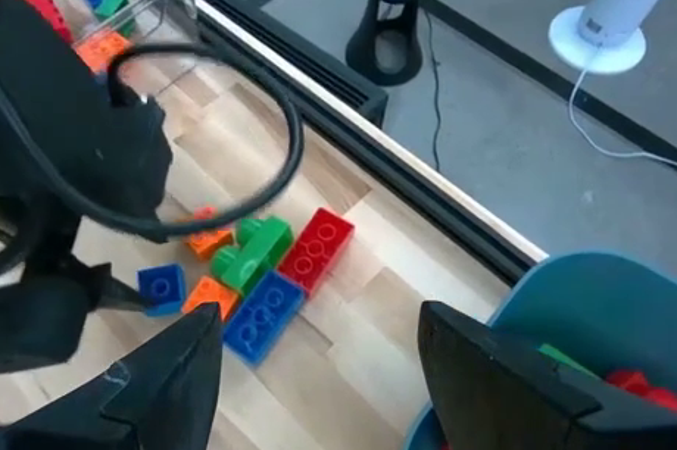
How far does the red block near (x=312, y=255) lie from the point of view of this shot?

35.9 cm

